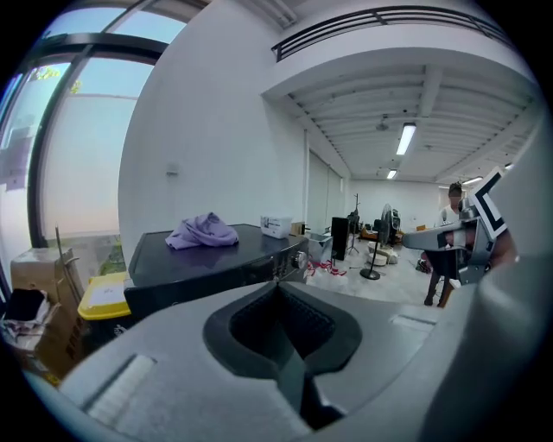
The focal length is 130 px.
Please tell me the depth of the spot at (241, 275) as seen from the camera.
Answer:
11 inches
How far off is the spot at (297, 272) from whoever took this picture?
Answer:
19 inches
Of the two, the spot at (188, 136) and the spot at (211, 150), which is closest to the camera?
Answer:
the spot at (188, 136)
